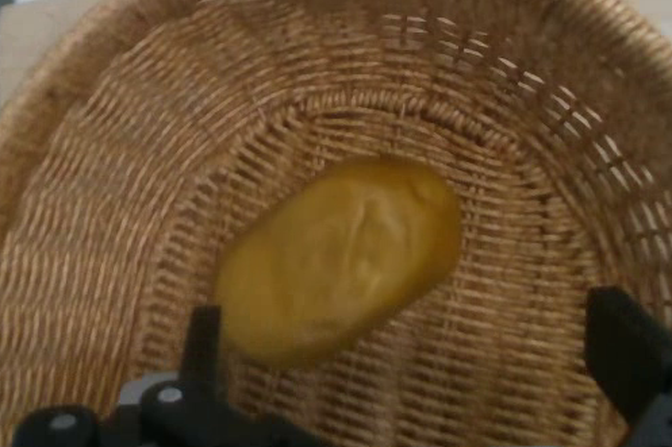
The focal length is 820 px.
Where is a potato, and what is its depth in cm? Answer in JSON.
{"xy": [338, 259], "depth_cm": 25.4}
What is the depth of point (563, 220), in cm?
28.3
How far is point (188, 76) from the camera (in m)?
0.312
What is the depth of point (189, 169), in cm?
32.5
